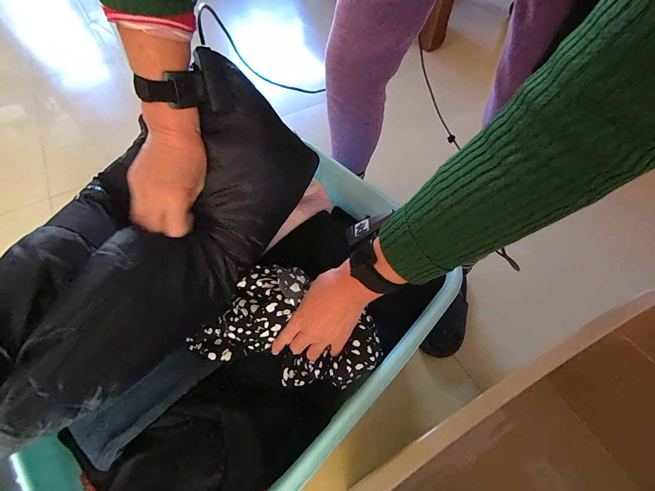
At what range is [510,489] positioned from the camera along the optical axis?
0.802 m

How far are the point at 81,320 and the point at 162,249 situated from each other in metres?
0.103

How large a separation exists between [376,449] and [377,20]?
874mm

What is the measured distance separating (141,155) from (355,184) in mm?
395

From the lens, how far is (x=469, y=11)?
6.998 feet

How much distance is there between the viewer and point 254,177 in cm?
43.8

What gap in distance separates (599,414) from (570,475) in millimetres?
176

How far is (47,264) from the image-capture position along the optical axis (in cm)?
27.0

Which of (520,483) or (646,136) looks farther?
(520,483)

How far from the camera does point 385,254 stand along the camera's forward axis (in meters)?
0.288

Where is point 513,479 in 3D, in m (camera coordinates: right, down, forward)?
(0.504, 0.636, 0.808)

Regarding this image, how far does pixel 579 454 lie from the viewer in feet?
2.415

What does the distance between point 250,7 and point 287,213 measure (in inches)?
96.88

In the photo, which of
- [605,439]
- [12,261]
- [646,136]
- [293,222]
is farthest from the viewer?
[605,439]

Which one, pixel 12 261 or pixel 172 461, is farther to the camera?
pixel 172 461

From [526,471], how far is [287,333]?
32.93 inches

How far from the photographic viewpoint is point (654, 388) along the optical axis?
27.58 inches

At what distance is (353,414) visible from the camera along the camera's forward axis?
364 mm

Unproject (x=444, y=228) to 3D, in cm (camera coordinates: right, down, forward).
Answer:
(9.6, -1.4, 24.4)

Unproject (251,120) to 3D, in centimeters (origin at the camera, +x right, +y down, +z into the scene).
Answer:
(-10.5, -17.4, 41.3)

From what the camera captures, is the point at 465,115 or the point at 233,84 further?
the point at 465,115

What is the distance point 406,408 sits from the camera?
29.98 inches

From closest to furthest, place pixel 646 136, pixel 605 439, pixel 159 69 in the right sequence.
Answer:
pixel 646 136 → pixel 159 69 → pixel 605 439
